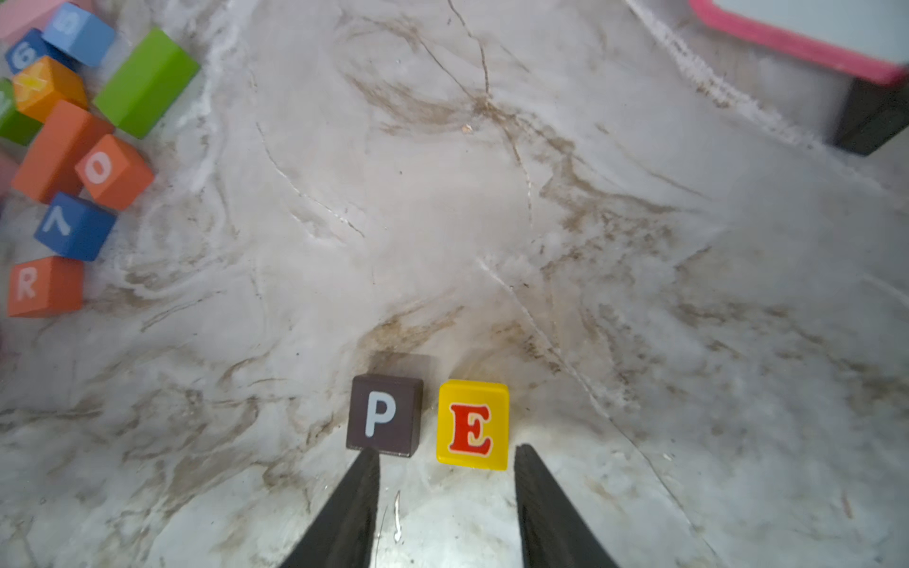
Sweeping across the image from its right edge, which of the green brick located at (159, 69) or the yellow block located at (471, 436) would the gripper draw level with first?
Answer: the yellow block
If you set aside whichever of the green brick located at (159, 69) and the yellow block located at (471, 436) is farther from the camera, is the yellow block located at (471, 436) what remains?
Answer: yes
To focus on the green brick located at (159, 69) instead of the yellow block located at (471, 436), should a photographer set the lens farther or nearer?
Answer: farther
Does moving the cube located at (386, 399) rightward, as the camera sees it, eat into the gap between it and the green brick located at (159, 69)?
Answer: no
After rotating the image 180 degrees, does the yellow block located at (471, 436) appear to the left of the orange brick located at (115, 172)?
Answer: yes
